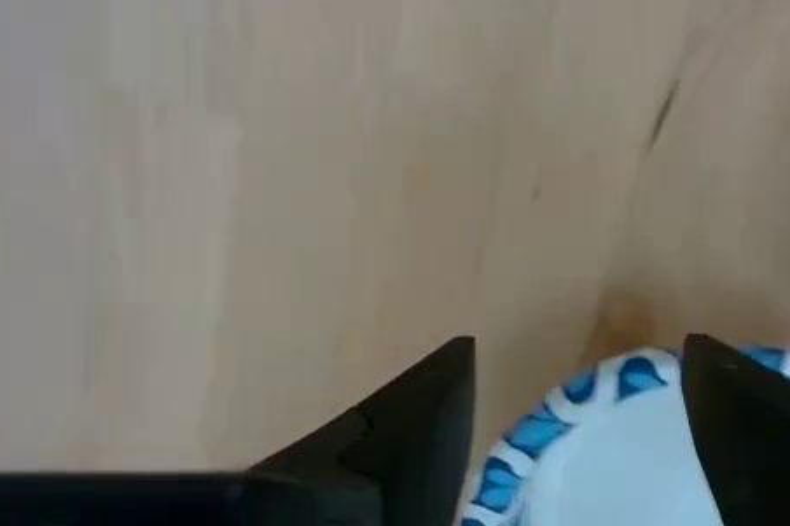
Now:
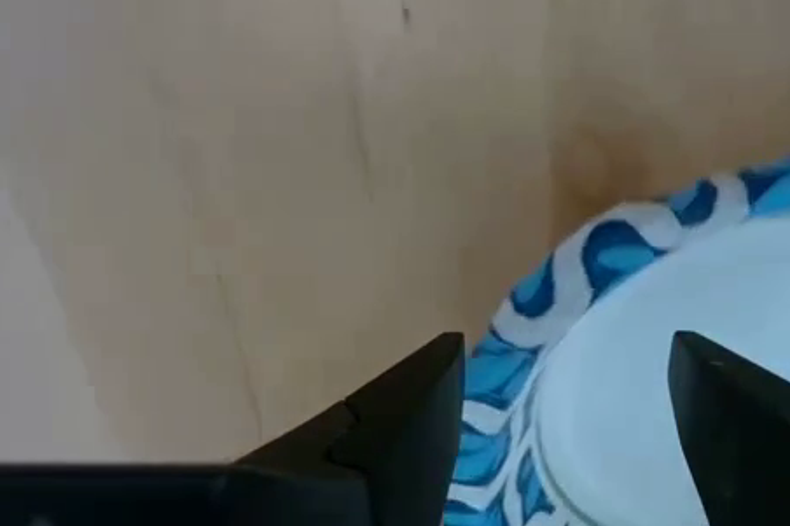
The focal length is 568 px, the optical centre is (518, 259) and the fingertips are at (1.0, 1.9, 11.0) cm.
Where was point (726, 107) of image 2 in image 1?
[714, 304]
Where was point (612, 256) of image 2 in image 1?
[635, 377]
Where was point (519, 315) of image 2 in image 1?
[567, 399]
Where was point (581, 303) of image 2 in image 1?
[607, 402]
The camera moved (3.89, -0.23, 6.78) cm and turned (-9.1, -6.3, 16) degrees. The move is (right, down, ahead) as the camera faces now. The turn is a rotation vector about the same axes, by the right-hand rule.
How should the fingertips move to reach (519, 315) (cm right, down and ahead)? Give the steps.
Same point in image 1: (567, 399)
Lens distortion: small
Corrected for the turn = (567, 399) rotated by (9.1, 6.3, -16) degrees = (652, 282)
Disparity in x = 652 - 519 = 133 px
Pixels from centre = 652 - 518 = 134 px
Depth = (focal length * move right - pixels from centre * move ahead) / disparity = (568 * 3.89 - 134 * 6.78) / 133 = (2209.52 - 908.52) / 133 = 1301 / 133 = 9.8 cm
Right of the camera = (x - centre x) * depth / focal length = (519 - 518) * 9.8 / 568 = 0.0 cm
Down from the camera = (y - centre y) * depth / focal length = (315 - 259) * 9.8 / 568 = 1.0 cm
From the fingertips = (right, down, depth) - fingertips = (0.0, 1.0, 9.8) - (1.0, 1.9, 11.0) = (-1.0, -0.9, -1.2) cm
Between the fingers? maybe
